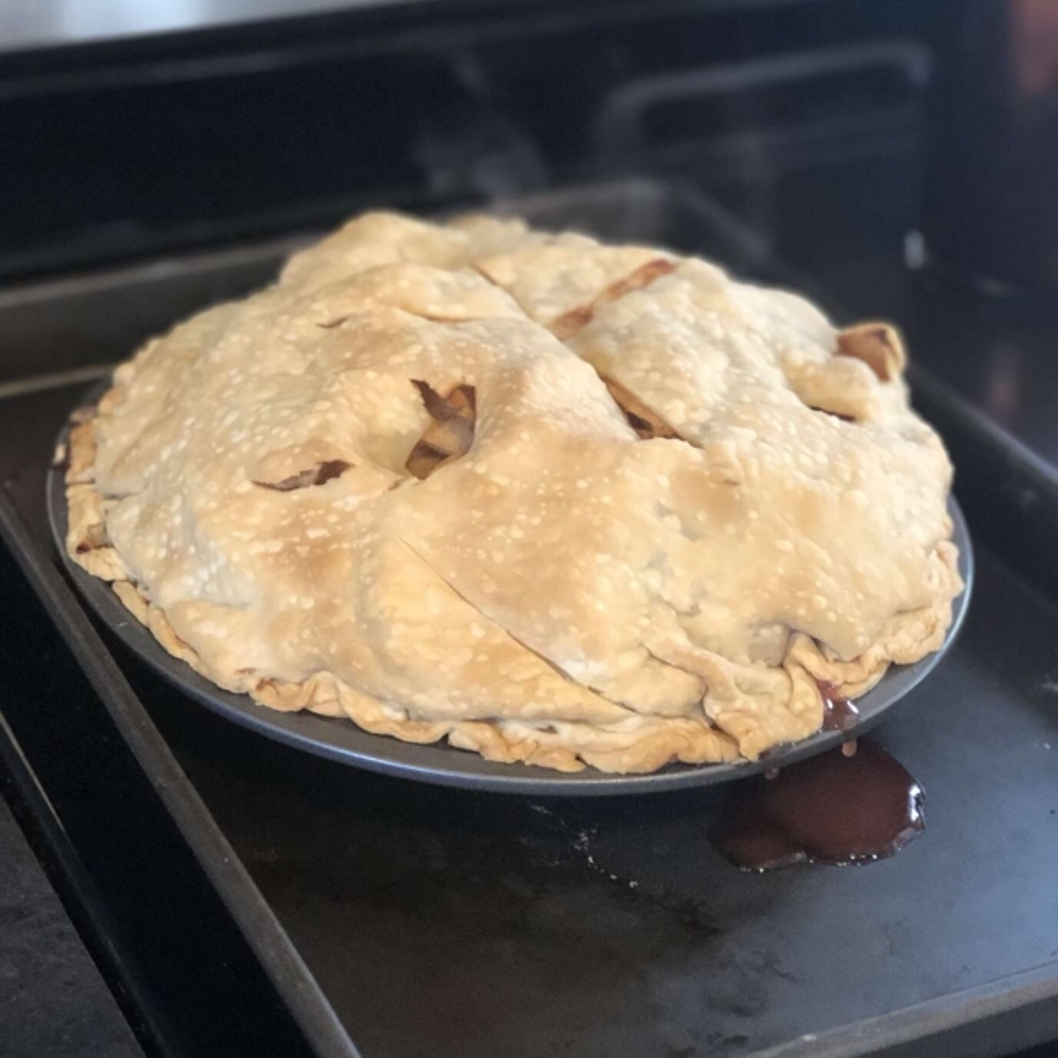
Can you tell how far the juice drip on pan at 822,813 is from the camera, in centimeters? Around 54.8 cm
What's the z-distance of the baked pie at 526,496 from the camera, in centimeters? Around 53.3 cm
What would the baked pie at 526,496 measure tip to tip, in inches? Around 8.5 in
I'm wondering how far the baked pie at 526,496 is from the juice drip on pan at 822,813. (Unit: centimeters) Around 10.8 cm
